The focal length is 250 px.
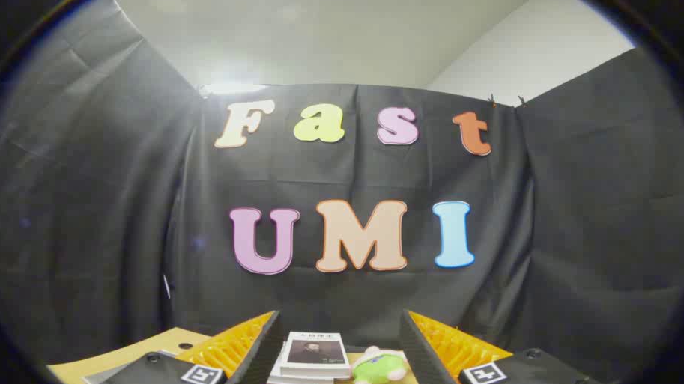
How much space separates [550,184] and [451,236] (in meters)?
0.618

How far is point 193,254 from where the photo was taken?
38.48 inches

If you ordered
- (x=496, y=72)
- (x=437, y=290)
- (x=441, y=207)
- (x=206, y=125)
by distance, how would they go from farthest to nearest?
(x=496, y=72), (x=206, y=125), (x=441, y=207), (x=437, y=290)

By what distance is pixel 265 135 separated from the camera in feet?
3.989

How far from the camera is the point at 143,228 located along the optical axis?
82.8cm

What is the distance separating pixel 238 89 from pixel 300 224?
3.706ft

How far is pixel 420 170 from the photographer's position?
43.30 inches

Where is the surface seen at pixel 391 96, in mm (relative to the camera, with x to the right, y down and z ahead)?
(271, -623, 1278)

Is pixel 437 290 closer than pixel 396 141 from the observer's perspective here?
Yes

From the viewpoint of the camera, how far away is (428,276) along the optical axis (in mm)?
922

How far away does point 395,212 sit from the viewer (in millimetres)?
1029

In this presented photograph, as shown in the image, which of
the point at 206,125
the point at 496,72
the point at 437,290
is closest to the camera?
the point at 437,290

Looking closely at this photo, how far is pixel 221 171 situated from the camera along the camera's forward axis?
115.5 centimetres

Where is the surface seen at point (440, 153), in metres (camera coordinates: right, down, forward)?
(0.473, -0.228, 1.122)

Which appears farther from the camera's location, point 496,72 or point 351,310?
point 496,72

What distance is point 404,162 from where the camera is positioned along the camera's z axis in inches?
44.06

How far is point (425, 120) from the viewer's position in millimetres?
1199

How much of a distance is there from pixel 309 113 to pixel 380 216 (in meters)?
0.729

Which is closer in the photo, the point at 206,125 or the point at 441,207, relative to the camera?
the point at 441,207

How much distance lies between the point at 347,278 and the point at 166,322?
0.928 m

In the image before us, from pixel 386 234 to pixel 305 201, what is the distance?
1.274 feet

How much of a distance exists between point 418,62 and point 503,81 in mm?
1322

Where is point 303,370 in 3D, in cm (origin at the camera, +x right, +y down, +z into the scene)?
(-9.5, 46.4, 41.3)
